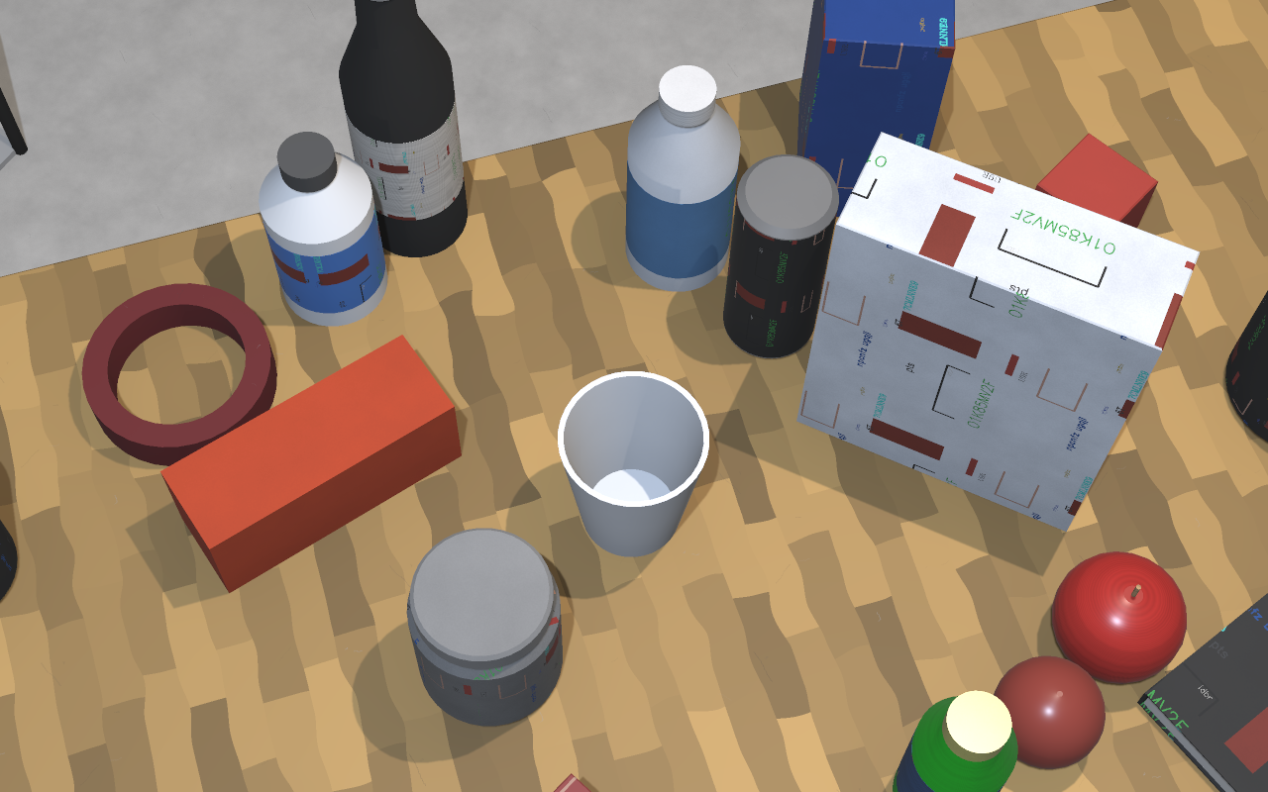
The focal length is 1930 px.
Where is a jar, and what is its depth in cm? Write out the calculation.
Location: (485, 627)
Edge pixels: (409, 630), (561, 623)
Size in the image = √((561 − 409)² + (630 − 623)²) = 152 px
True size ≈ 7.4 cm
Distance from the camera = focal length × true size / size in the image = 1930 × 7.4 / 152 = 94.0 cm
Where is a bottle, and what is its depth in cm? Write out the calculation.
Location: (323, 232)
Edge pixels: (269, 242), (375, 214)
Size in the image = √((375 − 269)² + (242 − 214)²) = 110 px
True size ≈ 5.9 cm
Distance from the camera = focal length × true size / size in the image = 1930 × 5.9 / 110 = 103.5 cm
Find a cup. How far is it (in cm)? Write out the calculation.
Location: (632, 458)
Edge pixels: (591, 537), (660, 376)
Size in the image = √((660 − 591)² + (537 − 376)²) = 175 px
True size ≈ 9.6 cm
Distance from the camera = focal length × true size / size in the image = 1930 × 9.6 / 175 = 105.9 cm
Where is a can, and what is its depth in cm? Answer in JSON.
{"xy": [779, 254], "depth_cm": 100.1}
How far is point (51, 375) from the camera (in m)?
1.090
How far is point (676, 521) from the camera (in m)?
1.017
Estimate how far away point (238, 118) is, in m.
2.269
